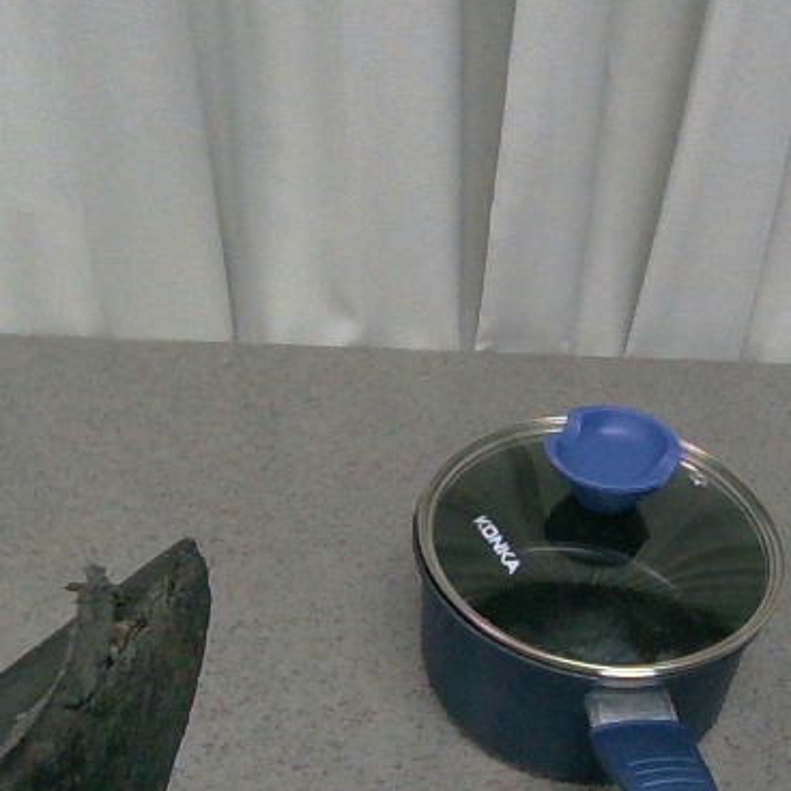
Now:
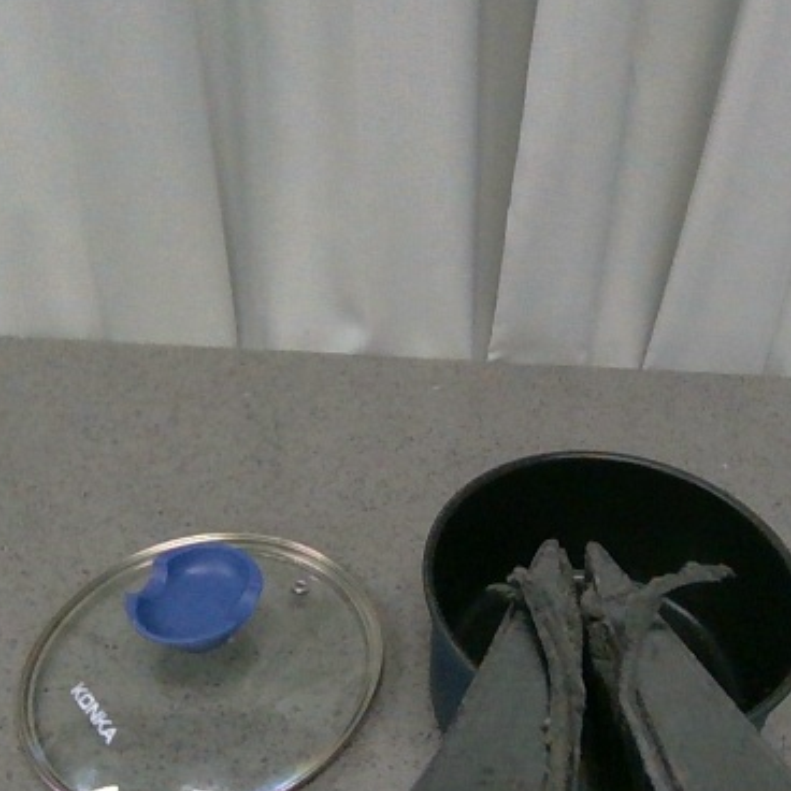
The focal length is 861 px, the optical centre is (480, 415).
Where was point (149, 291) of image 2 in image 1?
[148, 288]
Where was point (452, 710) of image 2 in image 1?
[442, 669]
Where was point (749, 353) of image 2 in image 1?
[725, 340]
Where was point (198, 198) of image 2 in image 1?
[195, 198]
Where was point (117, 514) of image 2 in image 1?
[121, 497]
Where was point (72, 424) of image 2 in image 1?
[76, 415]
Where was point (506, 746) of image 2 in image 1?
on the gripper
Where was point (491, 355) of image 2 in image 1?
[478, 346]
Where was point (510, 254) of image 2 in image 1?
[494, 247]
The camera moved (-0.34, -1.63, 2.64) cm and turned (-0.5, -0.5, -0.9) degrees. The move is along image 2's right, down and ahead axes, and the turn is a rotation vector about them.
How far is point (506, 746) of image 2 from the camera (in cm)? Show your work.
In image 1: it moves with the camera, so can't triangulate
Estimated depth ~ 6.8 cm
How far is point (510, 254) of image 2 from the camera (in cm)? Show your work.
In image 1: (494, 247)
Lens distortion: small
Without the rotation = (494, 247) rotated by (0.5, 0.5, 0.9) degrees = (504, 239)
Disparity in y = 239 - 254 = -15 px
Pixels from centre = 239 - 415 = -176 px
Depth = (focal length * move down - pixels from centre * move ahead) / disparity = (861 * (-1.63) - (-176) * 2.64) / (-15) = (-1403.43 - (-464.64)) / (-15) = -938.79 / (-15) = 62.6 cm
